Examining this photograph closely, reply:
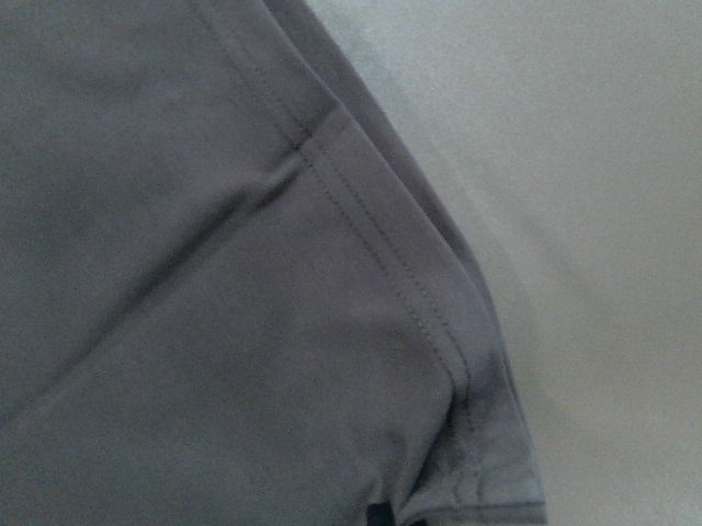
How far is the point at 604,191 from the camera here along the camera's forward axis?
0.543 ft

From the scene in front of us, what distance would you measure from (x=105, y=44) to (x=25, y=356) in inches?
4.39

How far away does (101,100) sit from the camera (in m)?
0.176

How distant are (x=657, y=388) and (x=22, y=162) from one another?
0.226m

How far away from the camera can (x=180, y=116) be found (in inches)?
6.87

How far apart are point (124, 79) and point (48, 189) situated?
46 mm

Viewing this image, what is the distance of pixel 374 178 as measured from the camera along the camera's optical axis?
0.168m

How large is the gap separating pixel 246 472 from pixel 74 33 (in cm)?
16.3

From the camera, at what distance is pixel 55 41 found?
17.8 centimetres

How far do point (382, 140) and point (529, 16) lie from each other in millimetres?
65

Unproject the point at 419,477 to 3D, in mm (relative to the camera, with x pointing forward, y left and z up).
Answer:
(156, -21, -67)

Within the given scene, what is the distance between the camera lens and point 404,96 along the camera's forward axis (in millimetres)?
172

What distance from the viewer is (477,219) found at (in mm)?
168

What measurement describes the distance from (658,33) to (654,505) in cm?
15.3

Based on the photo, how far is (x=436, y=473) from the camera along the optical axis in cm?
15.4

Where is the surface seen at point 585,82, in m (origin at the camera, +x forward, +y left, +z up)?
(0.168, -0.077, 0.059)

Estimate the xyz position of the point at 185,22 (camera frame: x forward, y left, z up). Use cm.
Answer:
(17.7, 5.8, 8.4)

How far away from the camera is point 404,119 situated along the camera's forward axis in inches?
6.75
